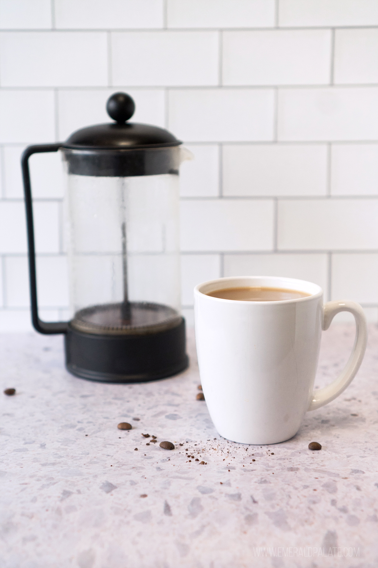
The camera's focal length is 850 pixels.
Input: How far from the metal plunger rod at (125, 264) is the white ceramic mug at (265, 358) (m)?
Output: approximately 0.212 m
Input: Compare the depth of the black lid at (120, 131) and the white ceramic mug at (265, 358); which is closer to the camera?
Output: the white ceramic mug
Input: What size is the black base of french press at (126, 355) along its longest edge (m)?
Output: approximately 0.098 m
